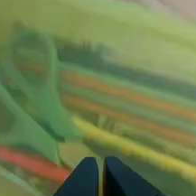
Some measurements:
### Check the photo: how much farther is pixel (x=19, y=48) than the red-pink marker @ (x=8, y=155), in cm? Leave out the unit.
3.2

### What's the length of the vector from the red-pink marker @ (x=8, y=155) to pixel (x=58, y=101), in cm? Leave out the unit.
4.9

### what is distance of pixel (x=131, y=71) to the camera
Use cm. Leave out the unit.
20.3

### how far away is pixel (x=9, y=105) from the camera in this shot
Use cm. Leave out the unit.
20.2

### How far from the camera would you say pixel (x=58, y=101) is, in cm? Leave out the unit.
20.1

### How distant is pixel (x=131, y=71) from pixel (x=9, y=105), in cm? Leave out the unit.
8.8

